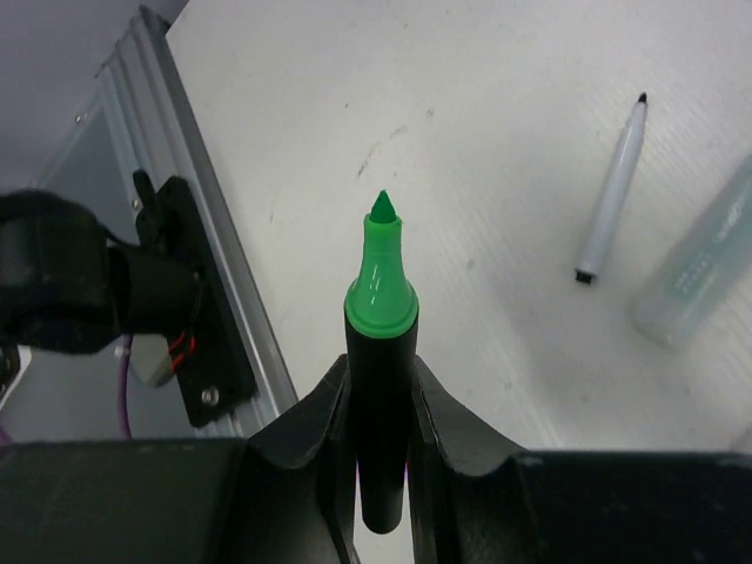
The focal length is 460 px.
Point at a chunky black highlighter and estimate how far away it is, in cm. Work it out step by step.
Position in the image: (380, 353)
Edge pixels: (348, 362), (414, 362)
Size in pixels = 414 - 348 = 66 px
Real size ~ 1.5 cm
Depth = focal length * real size / size in pixels = 460 * 1.5 / 66 = 10.5 cm
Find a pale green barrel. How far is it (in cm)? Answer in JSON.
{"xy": [700, 270], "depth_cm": 18.0}
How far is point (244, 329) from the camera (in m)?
0.327
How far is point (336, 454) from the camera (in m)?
0.075
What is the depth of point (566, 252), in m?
0.220
